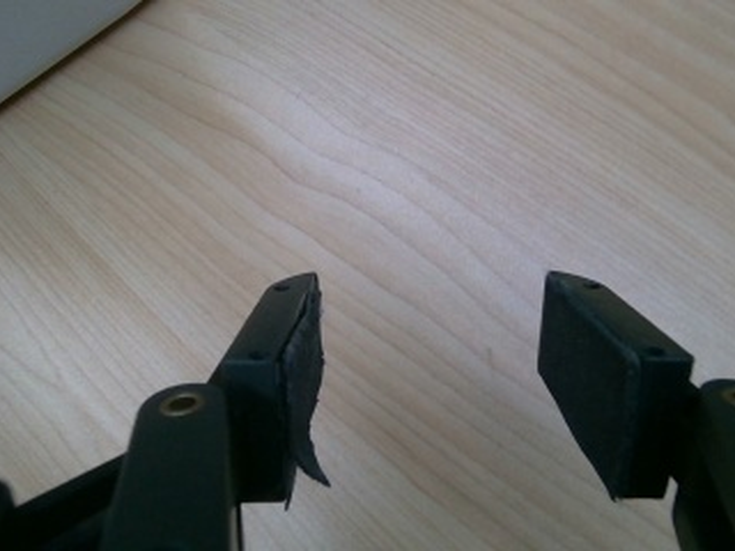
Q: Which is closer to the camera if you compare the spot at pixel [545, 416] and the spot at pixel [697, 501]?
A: the spot at pixel [697, 501]
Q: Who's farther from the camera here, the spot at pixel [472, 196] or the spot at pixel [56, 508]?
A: the spot at pixel [472, 196]
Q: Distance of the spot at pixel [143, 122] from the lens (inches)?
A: 7.9 inches
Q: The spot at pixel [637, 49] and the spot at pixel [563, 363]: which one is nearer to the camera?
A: the spot at pixel [563, 363]
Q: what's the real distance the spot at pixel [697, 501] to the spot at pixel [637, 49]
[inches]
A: 7.6 inches
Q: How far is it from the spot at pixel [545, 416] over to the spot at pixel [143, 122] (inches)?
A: 7.3 inches
